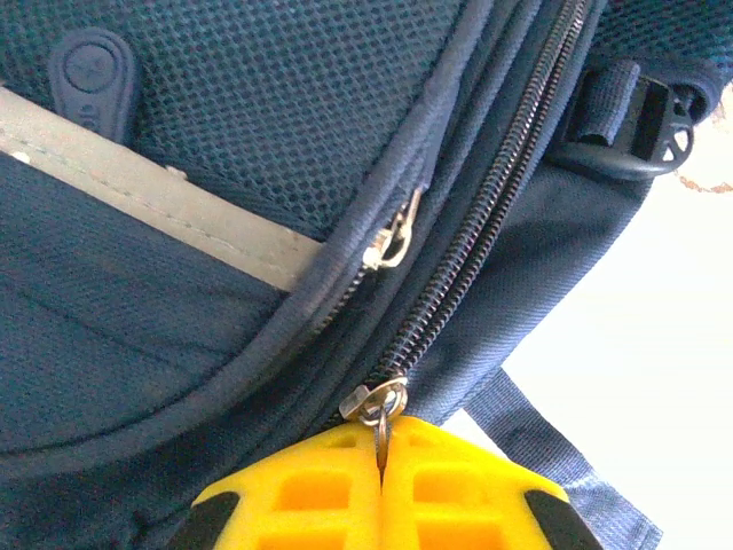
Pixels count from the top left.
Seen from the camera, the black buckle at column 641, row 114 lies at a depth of 124 mm.
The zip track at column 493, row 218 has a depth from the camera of 97 mm.
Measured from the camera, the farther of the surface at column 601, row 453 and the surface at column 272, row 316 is the surface at column 601, row 453.
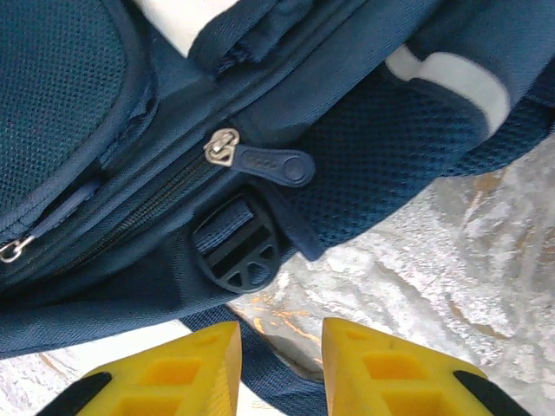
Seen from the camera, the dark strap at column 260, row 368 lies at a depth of 188 mm.
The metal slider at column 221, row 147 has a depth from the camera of 129 mm.
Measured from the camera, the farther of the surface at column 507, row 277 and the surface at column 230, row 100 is the surface at column 507, row 277.
